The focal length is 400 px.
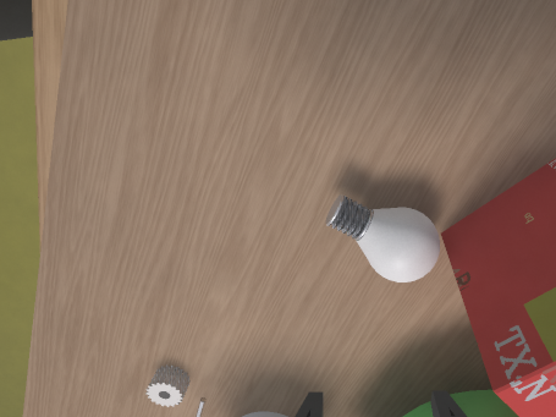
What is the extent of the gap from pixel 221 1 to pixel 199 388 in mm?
246

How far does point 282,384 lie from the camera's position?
279mm

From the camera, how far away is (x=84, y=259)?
0.253 meters

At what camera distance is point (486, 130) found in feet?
0.562

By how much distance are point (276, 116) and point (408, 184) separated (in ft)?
0.238

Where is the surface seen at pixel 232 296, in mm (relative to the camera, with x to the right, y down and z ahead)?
(-25, 52, 248)

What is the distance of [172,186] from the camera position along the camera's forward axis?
0.714ft

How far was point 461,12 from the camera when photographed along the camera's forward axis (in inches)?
5.97

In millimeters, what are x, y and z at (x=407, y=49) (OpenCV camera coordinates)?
(56, -68, 163)

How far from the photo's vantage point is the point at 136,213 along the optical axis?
0.755ft

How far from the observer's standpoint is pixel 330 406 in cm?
28.3

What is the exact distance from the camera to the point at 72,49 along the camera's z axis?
0.193m
